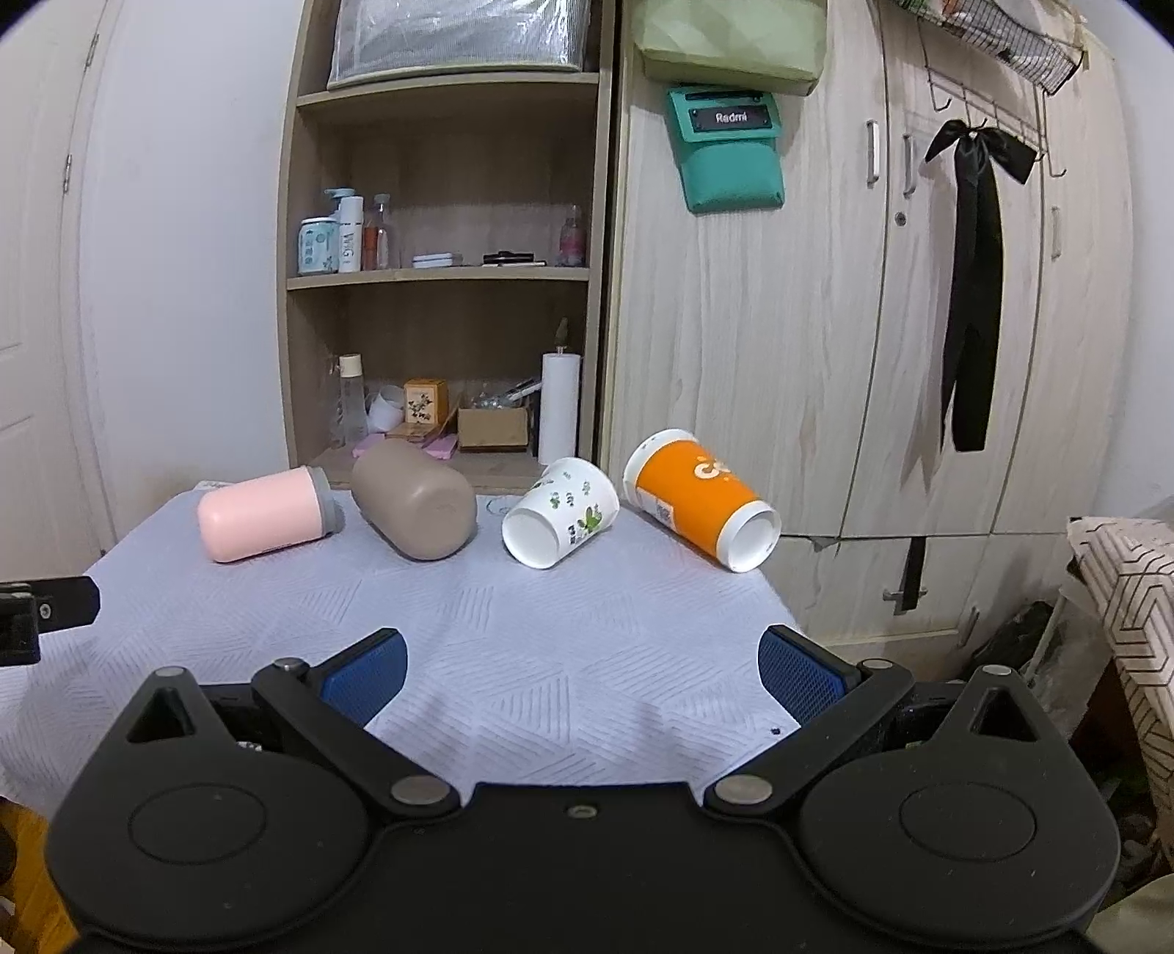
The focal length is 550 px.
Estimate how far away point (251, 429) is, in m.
1.116
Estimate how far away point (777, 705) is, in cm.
28.6
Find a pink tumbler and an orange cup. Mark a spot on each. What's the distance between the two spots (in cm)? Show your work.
Pink tumbler: at (275, 511), depth: about 38.4 cm
Orange cup: at (674, 478), depth: about 46.2 cm
Offset across the image: about 32.2 cm
Depth offset = 46.2 - 38.4 = 7.8 cm
Distance = sqrt(offset across the image^2 + depth offset^2) = sqrt(32.2^2 + 7.8^2) = 33.1 cm
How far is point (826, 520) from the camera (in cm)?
79.2
